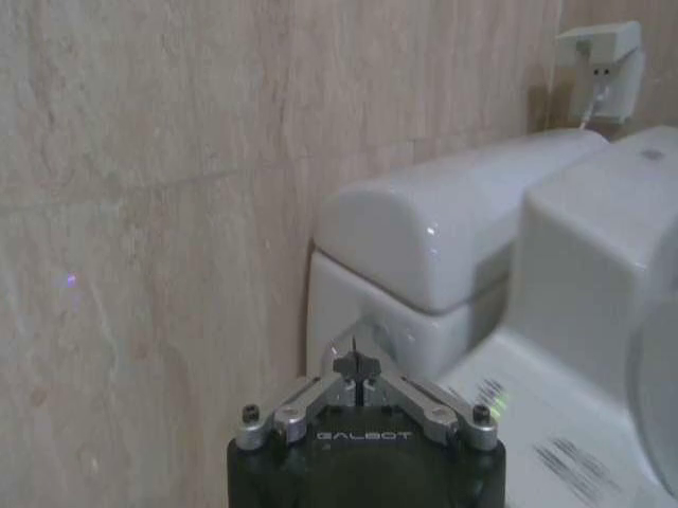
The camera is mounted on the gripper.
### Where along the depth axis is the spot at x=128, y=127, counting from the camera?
27.0 cm.

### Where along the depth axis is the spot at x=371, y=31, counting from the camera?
41.0 cm.

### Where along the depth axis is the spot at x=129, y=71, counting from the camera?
26.5 cm.

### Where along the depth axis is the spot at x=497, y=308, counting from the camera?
29.6 cm.

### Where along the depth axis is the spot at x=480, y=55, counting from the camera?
55.9 cm.

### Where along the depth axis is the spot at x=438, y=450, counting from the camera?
12.4 cm.

